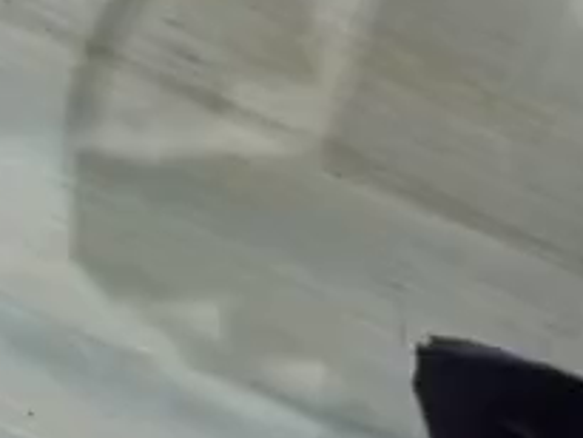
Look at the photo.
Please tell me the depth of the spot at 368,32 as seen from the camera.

Its depth is about 34.8 centimetres.

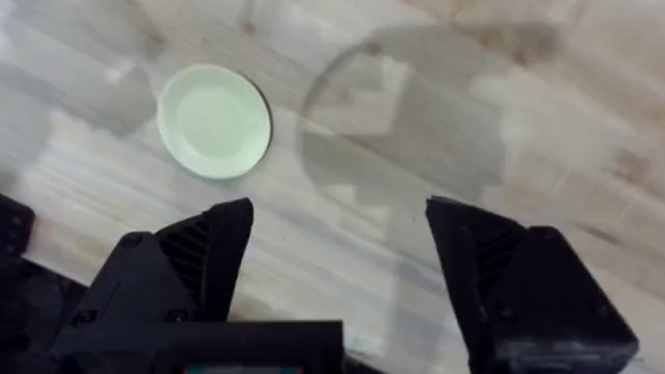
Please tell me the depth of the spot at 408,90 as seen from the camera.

Its depth is about 36.2 centimetres.

